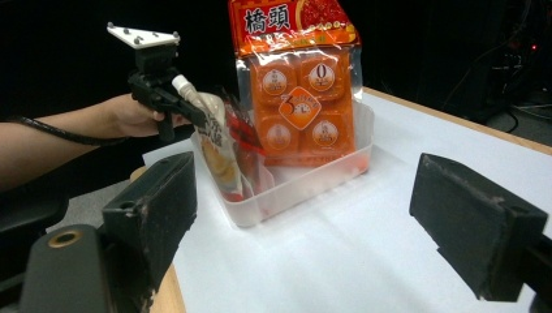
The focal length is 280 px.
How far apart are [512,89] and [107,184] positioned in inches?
88.13

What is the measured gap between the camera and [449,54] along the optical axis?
1387mm

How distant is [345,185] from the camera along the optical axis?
40.1 cm

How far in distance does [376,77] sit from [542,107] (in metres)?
0.965

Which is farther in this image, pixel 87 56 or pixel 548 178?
pixel 87 56

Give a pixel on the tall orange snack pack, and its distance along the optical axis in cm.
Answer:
(296, 85), 40.7 cm

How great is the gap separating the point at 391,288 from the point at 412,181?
16.8cm

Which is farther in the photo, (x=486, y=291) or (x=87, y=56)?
(x=87, y=56)

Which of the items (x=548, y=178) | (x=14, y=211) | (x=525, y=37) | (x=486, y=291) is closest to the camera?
(x=486, y=291)

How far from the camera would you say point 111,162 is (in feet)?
4.517

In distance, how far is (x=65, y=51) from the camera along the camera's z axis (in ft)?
3.295

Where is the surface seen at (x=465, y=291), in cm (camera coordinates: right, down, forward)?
(17.3, 12.3, 25.6)

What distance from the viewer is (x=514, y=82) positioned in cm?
156.2

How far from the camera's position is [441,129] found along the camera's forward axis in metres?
0.480

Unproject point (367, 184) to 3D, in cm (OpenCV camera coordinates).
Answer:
(13.0, 4.0, 39.7)

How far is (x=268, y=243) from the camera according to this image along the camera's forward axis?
0.338 metres

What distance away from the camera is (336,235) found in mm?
331

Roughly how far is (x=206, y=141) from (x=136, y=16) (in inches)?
37.42
